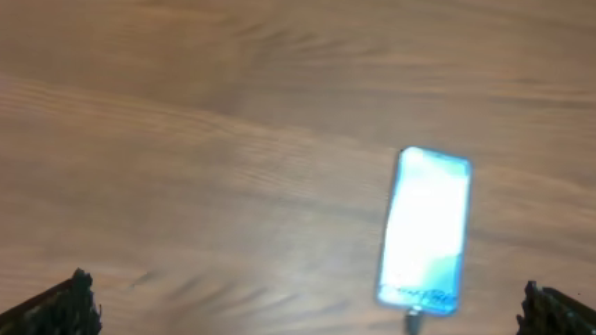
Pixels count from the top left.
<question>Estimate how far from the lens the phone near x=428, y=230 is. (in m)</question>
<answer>Roughly 0.447 meters from the viewpoint.</answer>
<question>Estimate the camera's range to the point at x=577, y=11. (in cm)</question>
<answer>Estimated at 56.0 centimeters.</answer>
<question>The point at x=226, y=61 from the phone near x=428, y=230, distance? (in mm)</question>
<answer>I get 277 millimeters.</answer>
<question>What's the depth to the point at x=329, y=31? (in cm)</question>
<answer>I'd say 51.2 centimeters.</answer>
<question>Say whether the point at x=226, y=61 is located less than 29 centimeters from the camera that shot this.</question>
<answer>No.</answer>
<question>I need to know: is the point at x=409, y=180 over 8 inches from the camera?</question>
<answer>Yes.</answer>
